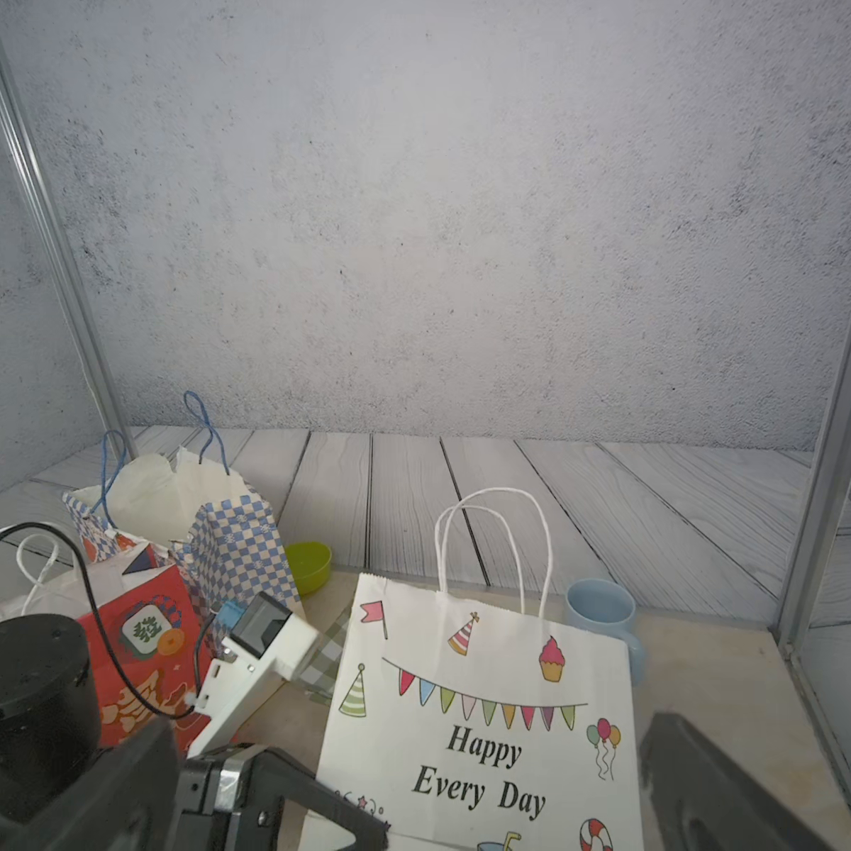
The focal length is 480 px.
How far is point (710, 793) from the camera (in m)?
0.07
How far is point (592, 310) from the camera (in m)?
0.63
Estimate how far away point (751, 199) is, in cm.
52.6
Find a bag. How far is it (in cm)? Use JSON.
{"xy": [479, 725], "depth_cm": 27.4}
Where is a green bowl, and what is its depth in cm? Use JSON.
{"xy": [309, 557], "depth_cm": 84.9}
